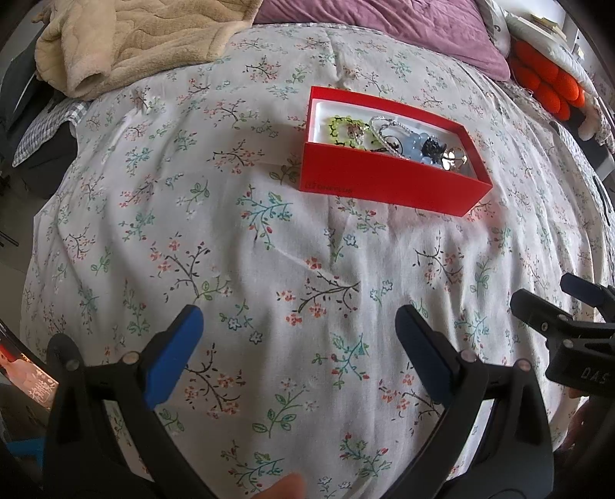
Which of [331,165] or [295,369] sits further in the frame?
[331,165]

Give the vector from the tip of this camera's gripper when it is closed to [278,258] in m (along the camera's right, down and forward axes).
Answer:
(-0.014, -0.023, 0.045)

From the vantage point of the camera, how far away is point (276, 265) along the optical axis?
173mm

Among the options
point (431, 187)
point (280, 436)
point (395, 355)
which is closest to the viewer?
point (280, 436)

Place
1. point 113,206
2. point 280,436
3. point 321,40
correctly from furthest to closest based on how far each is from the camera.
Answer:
point 321,40, point 113,206, point 280,436

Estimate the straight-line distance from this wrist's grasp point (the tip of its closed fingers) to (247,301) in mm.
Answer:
47

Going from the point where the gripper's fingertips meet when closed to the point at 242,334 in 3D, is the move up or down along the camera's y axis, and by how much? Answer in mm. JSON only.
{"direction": "down", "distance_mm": 29}

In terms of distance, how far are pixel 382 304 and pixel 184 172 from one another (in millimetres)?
220

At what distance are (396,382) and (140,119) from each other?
0.469 meters

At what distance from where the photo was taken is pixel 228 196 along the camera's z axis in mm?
196

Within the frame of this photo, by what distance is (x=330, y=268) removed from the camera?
0.175 m

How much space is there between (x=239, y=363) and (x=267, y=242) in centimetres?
9.2

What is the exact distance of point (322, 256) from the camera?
17.9 centimetres

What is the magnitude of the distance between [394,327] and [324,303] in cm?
5.8

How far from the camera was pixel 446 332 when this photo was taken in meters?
0.156

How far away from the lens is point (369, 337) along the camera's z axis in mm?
156

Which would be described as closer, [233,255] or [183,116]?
[233,255]

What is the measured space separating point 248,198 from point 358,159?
0.094 meters

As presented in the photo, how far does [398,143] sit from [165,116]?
1.059 feet

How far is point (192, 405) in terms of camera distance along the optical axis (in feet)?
0.414

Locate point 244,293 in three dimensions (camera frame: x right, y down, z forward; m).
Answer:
(-0.038, 0.037, 0.163)

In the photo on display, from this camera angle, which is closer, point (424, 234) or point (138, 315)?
point (138, 315)

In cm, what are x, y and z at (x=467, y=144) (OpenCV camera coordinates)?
(18.3, -10.5, 19.0)

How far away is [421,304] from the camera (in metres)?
0.168

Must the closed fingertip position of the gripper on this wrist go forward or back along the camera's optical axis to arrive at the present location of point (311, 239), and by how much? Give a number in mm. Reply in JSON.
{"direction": "forward", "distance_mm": 53}

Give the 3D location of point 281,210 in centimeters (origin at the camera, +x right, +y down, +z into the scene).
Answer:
(-1.3, -2.6, 19.0)

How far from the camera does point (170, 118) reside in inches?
11.00
